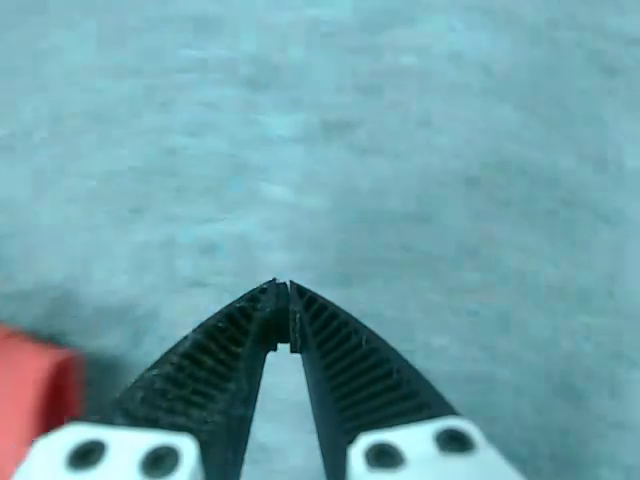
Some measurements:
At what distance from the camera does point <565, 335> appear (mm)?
around 171 mm
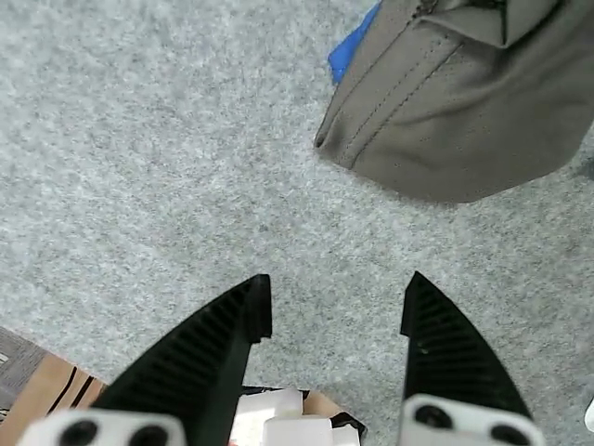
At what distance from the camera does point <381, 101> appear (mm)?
around 157 mm
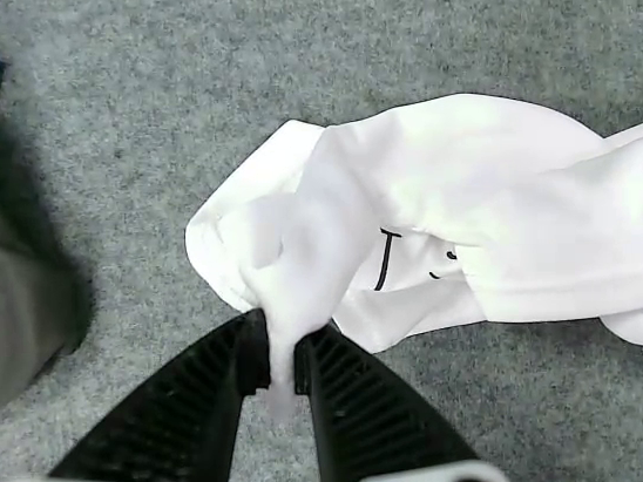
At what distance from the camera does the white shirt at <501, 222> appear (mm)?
around 186 mm
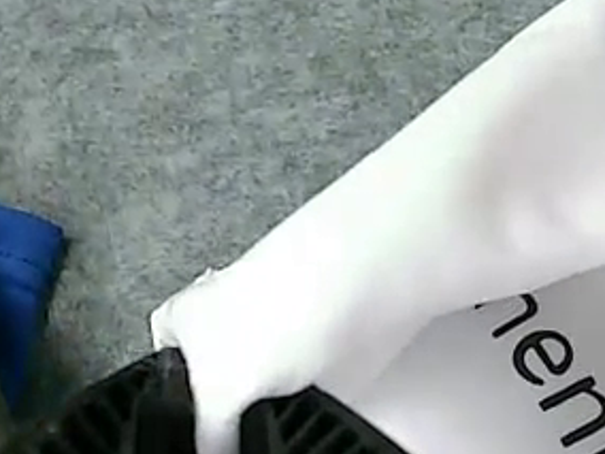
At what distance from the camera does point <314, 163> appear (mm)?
around 248 mm
